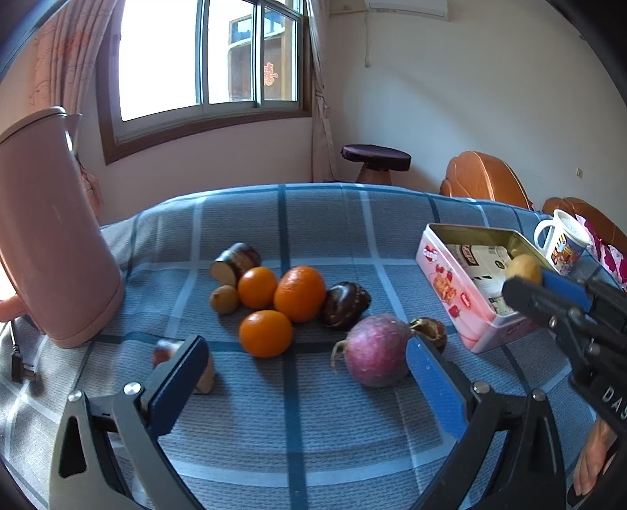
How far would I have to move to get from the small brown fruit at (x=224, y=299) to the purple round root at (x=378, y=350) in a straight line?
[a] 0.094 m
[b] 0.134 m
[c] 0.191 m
b
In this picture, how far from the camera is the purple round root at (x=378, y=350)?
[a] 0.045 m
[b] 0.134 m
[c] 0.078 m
b
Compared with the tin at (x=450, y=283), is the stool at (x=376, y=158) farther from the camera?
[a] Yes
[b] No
a
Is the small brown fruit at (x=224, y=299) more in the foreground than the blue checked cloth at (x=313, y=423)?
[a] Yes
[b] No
b
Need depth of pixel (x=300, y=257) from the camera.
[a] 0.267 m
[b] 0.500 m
a
